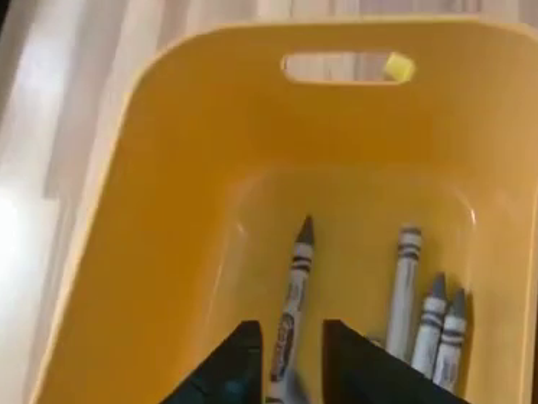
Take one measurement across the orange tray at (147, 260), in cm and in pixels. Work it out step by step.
Real size ≈ 14.0 cm
Opposite edges: (104, 183), (534, 302)
Size in the image = √((534 − 104)² + (302 − 183)²) = 446 px
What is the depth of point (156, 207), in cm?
18.4
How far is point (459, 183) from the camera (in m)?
0.197
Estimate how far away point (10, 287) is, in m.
0.253
